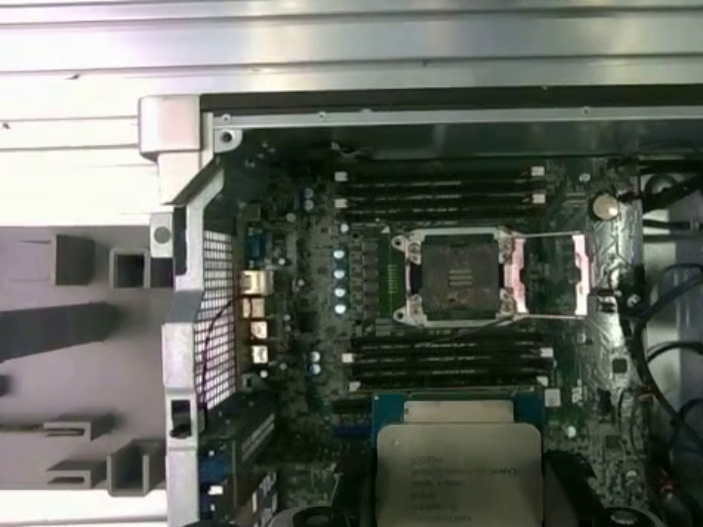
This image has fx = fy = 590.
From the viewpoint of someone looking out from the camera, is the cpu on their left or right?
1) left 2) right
2

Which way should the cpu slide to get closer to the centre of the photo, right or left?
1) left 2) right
1

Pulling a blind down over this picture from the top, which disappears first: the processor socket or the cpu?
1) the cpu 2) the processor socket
2

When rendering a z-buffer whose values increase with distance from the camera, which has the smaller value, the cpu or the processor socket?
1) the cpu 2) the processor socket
1

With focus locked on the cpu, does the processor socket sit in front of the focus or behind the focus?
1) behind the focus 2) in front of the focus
1

